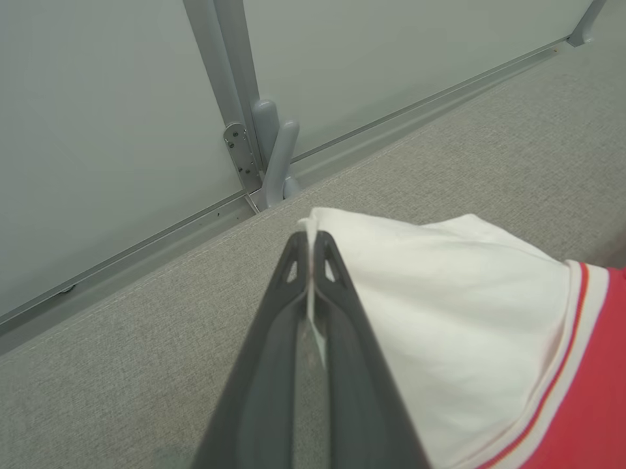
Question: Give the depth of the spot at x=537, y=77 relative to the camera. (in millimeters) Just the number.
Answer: 358

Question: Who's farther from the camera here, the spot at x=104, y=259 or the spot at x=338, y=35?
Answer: spot at x=104, y=259

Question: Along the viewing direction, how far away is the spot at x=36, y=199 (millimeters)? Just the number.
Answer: 383

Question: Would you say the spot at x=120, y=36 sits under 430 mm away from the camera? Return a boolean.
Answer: true

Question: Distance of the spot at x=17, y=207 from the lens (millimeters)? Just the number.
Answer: 376

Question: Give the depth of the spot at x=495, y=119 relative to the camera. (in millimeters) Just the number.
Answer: 319

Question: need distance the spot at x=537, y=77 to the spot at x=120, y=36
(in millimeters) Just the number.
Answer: 454

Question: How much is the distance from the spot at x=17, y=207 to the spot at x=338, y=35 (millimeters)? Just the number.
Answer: 493

